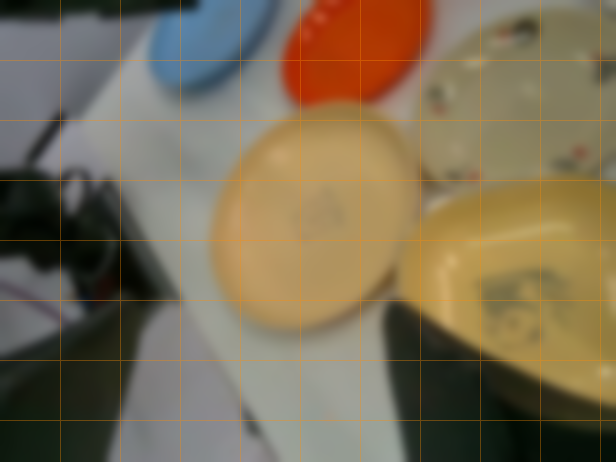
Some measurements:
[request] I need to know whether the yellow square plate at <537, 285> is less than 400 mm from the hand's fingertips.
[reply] yes
